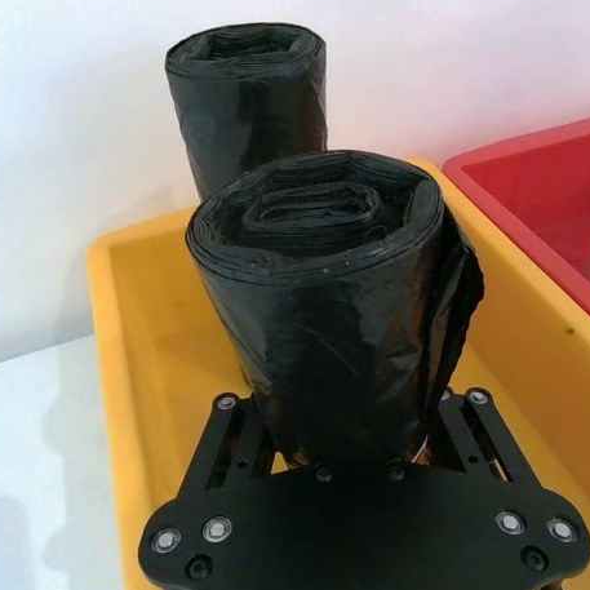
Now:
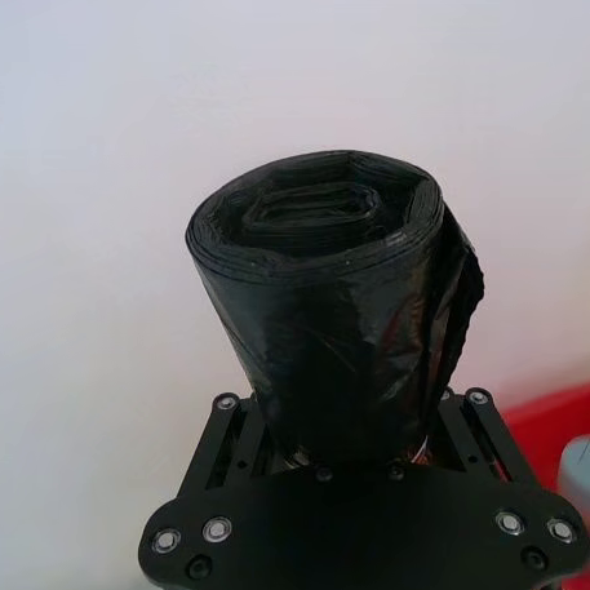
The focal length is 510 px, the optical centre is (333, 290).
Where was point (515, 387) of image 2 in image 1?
[551, 111]
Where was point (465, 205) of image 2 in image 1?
out of view
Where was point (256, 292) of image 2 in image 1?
on the gripper
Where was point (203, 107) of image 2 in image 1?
out of view
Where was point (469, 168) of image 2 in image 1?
out of view
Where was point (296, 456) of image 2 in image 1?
on the gripper
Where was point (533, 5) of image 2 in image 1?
out of view
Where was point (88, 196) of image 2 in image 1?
out of view
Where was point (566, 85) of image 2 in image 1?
out of view
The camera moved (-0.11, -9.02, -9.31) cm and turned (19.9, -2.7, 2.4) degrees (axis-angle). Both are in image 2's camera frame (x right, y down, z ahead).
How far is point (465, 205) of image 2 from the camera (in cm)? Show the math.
Match in image 1: out of view, so can't triangulate
Depth by eye ~ 35.1 cm
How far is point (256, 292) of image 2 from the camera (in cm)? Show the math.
Match in image 1: it moves with the camera, so can't triangulate
Depth by eye ~ 8.2 cm
